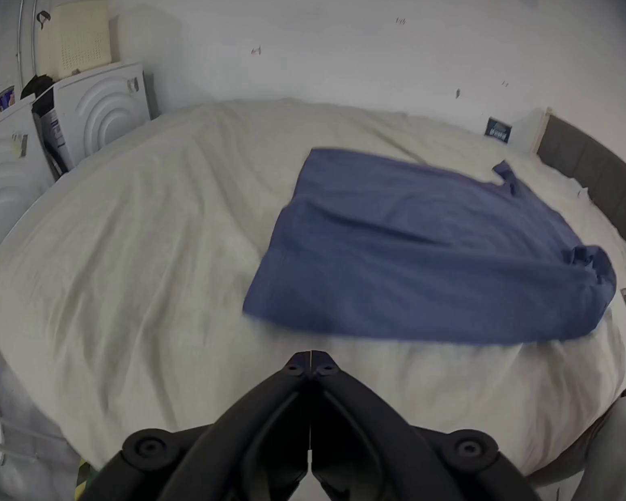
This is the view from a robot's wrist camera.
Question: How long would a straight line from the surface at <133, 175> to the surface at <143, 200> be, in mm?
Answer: Approx. 131 mm.

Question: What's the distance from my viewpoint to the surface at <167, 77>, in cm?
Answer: Approx. 84.9 cm.

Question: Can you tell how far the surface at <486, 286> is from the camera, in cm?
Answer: Approx. 19.8 cm.

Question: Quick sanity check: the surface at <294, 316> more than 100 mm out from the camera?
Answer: Yes.

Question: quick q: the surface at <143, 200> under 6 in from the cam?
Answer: No.

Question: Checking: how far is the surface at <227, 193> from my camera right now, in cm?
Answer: Approx. 29.9 cm.

